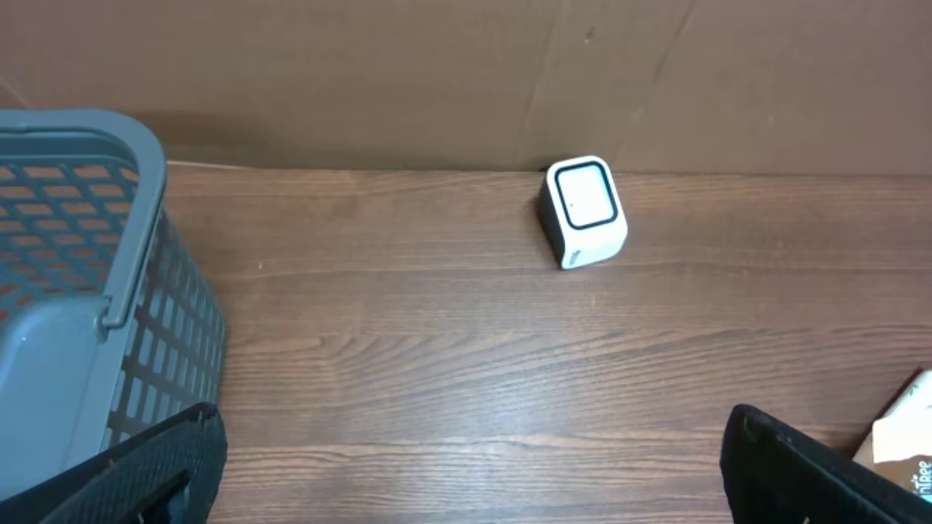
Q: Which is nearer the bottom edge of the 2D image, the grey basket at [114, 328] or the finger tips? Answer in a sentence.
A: The finger tips are nearer the bottom of the 2D image than the grey basket at [114, 328].
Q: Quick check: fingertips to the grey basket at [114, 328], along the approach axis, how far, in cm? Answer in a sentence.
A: Along the gripper's pointing direction, the grey basket at [114, 328] lies ahead of the fingertips by 17.7 cm.
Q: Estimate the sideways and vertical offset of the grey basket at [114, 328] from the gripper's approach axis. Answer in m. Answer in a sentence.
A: To center the grey basket at [114, 328] on the tool axis, the gripper moves 0.225 m left and 0.095 m down.
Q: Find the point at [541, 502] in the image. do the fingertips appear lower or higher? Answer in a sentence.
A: In the image, the fingertips appear higher than the point at [541, 502].
